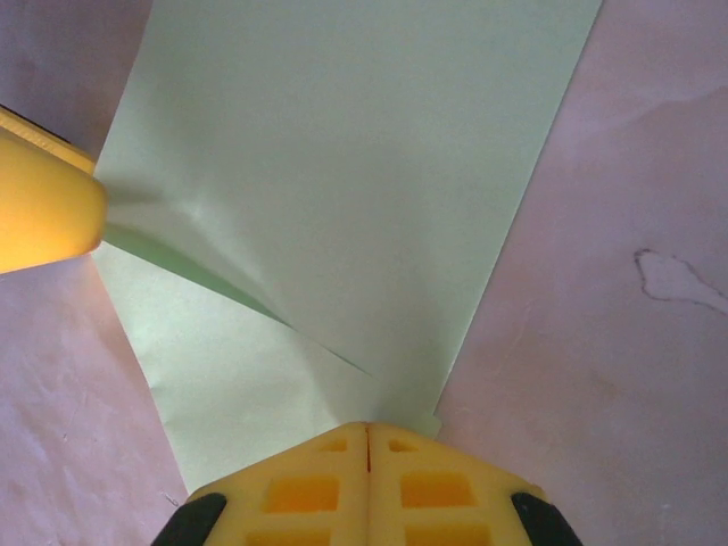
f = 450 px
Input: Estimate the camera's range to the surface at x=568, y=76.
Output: 7.5 centimetres
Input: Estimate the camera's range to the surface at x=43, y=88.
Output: 14.4 centimetres
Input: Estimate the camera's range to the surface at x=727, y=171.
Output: 6.6 centimetres
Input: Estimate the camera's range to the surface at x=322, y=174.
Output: 9.7 centimetres
